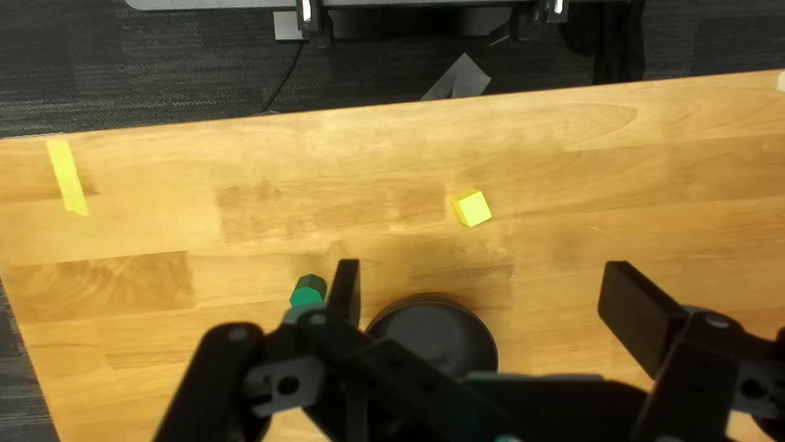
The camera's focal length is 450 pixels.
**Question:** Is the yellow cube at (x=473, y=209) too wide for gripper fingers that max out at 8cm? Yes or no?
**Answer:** No.

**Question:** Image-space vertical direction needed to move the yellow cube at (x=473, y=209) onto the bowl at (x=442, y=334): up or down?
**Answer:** down

